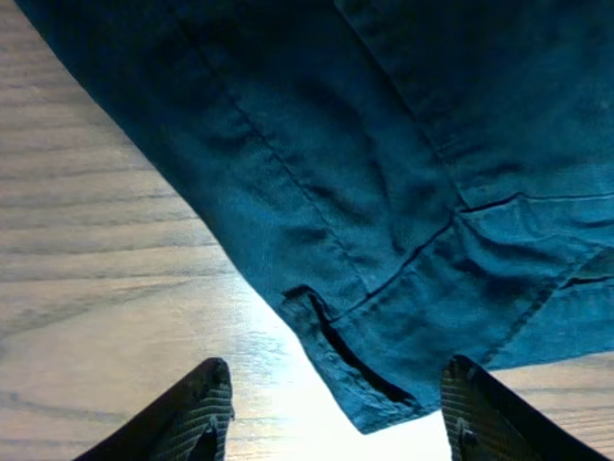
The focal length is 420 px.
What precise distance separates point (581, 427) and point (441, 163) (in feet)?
0.501

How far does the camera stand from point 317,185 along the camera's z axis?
98 mm

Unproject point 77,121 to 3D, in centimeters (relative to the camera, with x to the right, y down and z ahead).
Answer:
(-5.6, -2.7, 10.5)

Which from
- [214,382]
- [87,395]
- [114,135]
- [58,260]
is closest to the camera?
[214,382]

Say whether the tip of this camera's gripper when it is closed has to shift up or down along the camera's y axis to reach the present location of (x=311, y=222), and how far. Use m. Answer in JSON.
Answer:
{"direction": "up", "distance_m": 0.036}

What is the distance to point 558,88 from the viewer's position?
0.287 ft

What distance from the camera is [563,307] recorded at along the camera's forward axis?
0.127m

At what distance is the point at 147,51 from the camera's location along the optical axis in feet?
0.288

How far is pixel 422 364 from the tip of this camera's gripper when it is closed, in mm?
35

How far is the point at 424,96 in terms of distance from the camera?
93 millimetres

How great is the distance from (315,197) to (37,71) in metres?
0.070

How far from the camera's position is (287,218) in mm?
102

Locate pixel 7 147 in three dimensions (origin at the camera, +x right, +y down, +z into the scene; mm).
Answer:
(-75, -21, 110)

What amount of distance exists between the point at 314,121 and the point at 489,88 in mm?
40

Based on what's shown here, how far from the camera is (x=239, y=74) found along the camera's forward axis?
0.293 ft

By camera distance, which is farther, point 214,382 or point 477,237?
point 477,237

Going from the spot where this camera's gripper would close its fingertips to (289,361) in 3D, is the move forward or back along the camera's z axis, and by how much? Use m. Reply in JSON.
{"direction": "forward", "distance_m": 0.057}

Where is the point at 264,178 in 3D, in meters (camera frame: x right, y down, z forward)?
(-0.010, -0.012, 0.098)

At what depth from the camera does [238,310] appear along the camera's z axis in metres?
0.138

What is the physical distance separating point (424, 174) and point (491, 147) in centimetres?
1.7

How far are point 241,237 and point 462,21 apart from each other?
0.071 metres

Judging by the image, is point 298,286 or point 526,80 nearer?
point 526,80

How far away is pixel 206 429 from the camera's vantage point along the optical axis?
0.082 m

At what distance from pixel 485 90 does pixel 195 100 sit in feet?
0.210

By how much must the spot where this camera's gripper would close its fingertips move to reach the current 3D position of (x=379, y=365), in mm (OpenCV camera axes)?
(14, 4, 21)

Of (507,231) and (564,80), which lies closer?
(564,80)

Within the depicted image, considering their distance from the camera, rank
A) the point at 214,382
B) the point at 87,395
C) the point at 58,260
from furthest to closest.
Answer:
the point at 87,395 → the point at 58,260 → the point at 214,382
